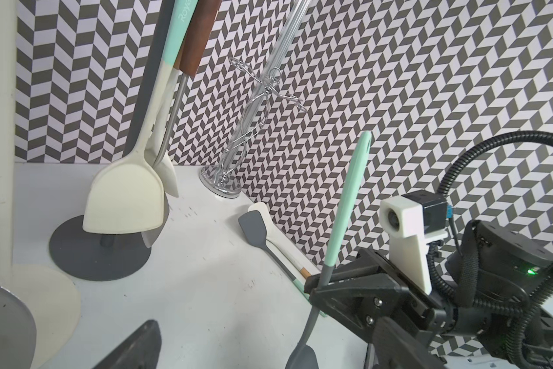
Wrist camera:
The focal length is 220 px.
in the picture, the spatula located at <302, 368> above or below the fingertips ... below
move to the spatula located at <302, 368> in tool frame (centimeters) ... right: 5, down: 20, forward: 9
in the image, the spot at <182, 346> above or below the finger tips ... below
